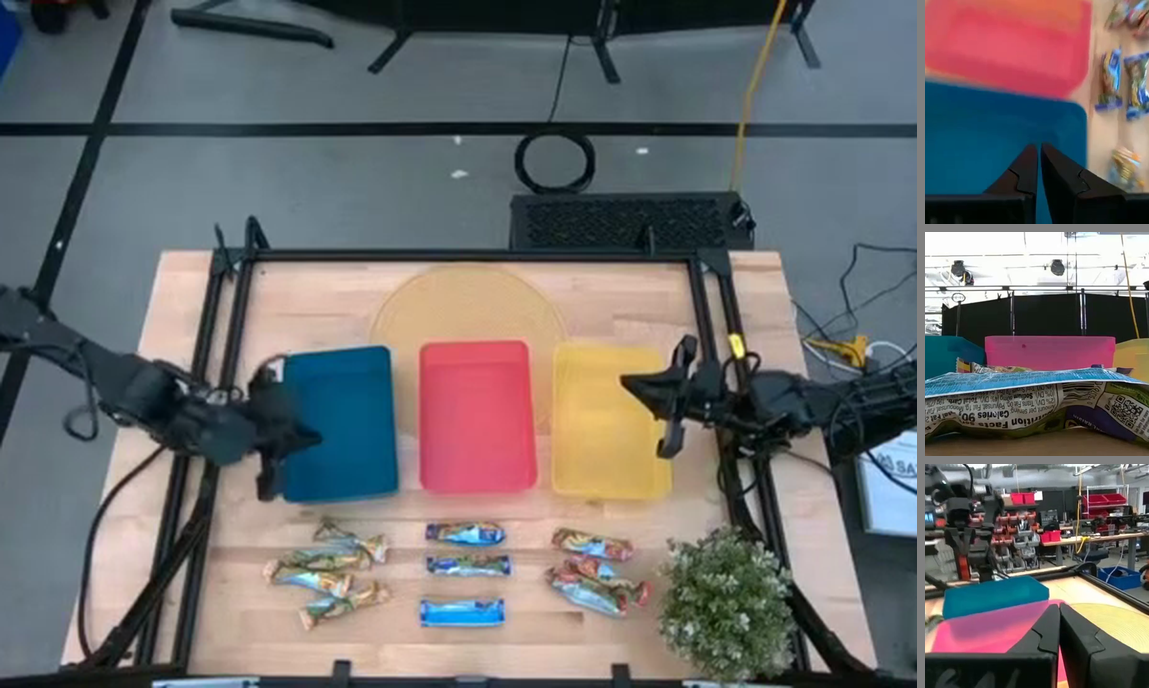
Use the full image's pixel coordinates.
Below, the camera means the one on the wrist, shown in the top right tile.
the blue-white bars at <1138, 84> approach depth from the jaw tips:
0.233 m
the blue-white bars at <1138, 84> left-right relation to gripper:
Right
